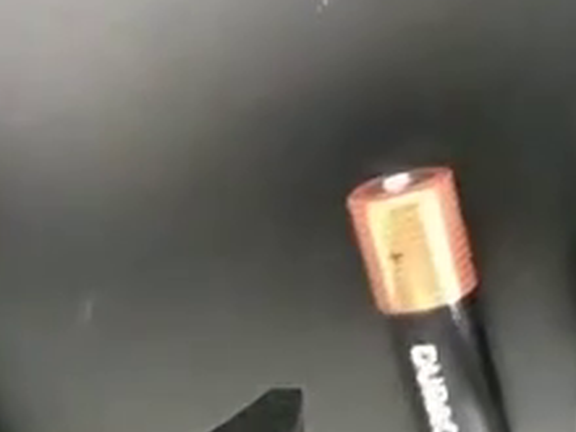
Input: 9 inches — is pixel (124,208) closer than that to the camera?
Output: yes
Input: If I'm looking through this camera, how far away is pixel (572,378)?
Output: approximately 5.0 inches
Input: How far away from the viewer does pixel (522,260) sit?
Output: approximately 4.8 inches
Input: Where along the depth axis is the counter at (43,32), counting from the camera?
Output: approximately 4.8 inches
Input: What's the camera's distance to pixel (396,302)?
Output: approximately 4.6 inches
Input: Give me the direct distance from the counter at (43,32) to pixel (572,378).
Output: approximately 3.7 inches
